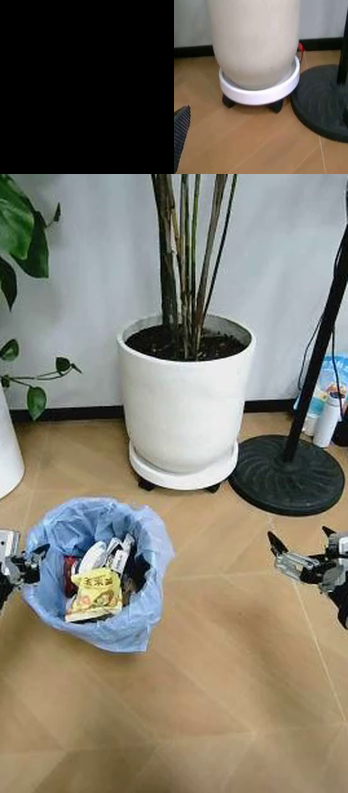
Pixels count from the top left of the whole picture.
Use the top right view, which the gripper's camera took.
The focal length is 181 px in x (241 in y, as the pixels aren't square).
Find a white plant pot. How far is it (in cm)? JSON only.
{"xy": [252, 24], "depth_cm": 61.8}
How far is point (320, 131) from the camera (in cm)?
69.2
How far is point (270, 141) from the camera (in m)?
0.715
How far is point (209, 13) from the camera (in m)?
0.707
